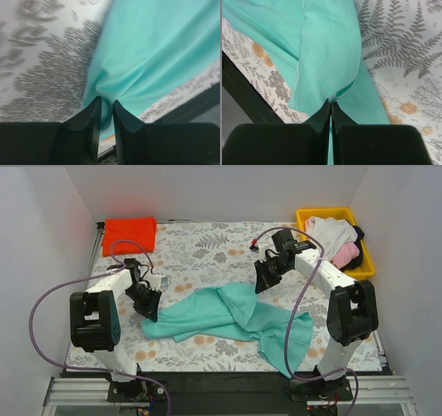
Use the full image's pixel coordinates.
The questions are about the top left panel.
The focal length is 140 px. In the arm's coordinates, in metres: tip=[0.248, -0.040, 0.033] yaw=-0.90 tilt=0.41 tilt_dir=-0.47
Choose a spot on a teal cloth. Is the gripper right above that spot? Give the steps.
Teal cloth: pixel (154, 51)
Where the gripper would land: (106, 99)
Offset right in the picture ≈ 0.066 m
Offset up in the picture ≈ 0.038 m
Picture right, in the arm's axes = (cos(yaw), sin(yaw)) = (cos(-0.90), sin(-0.90)) = (0.622, -0.783)
Picture up, in the arm's axes = (-sin(yaw), cos(yaw)) = (0.783, 0.622)
Move = offset right × picture right + offset up × picture up = 0.066 × (0.622, -0.783) + 0.038 × (0.783, 0.622) = (0.071, -0.028) m
Target = tip + move = (0.248, -0.040) + (0.071, -0.028) = (0.319, -0.068) m
Length of the move = √(0.071² + (-0.028)²) = 0.076 m
Lined up (within 0.02 m)? 0.076 ≥ 0.02, so no
